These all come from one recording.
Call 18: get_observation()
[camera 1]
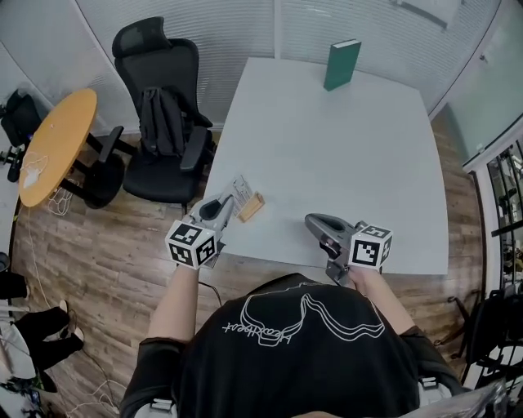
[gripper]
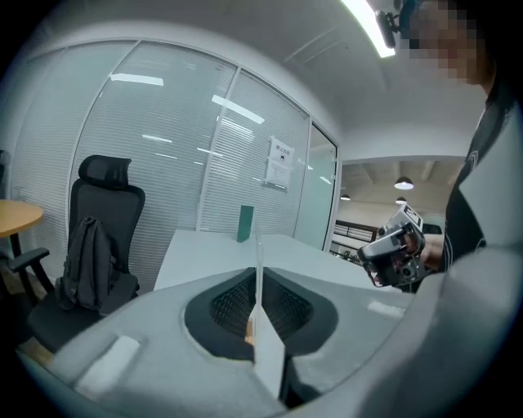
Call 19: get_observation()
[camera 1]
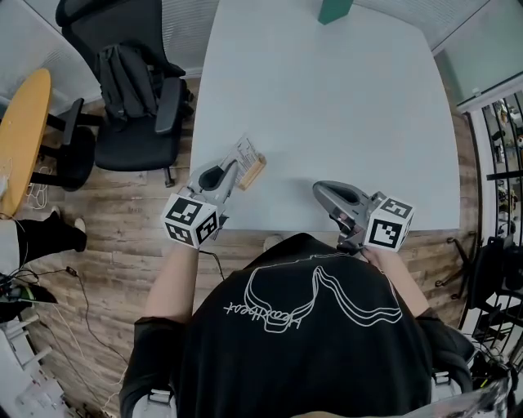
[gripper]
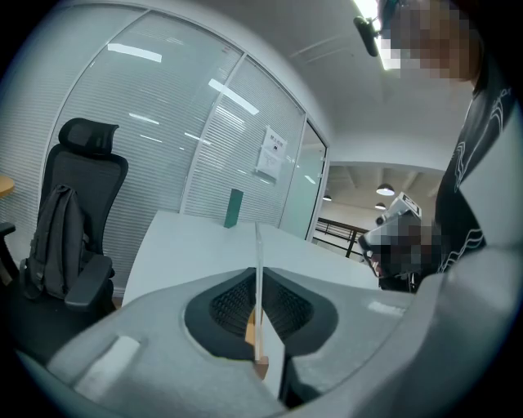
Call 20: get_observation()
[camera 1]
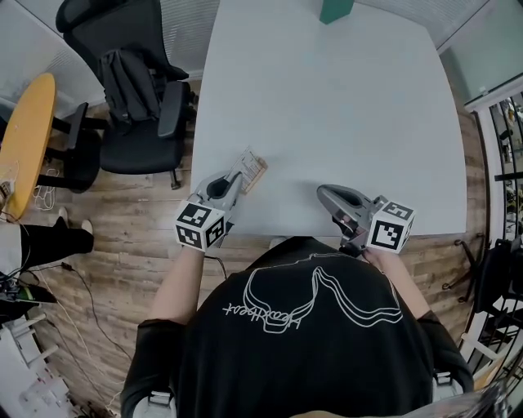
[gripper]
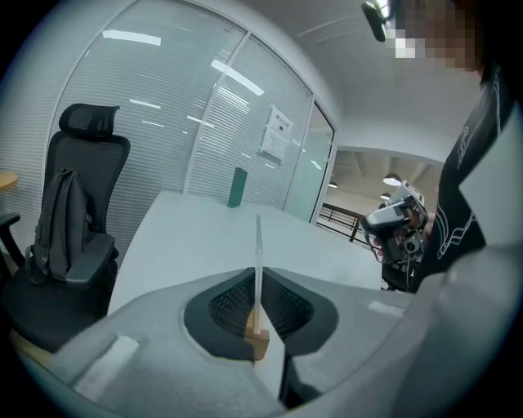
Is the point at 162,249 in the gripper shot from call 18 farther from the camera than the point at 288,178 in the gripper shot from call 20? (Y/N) N
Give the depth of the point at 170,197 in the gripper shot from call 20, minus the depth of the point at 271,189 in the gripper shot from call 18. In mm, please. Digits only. -623
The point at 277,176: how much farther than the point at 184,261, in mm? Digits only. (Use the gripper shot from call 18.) 796
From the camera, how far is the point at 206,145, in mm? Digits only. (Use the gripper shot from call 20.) 776
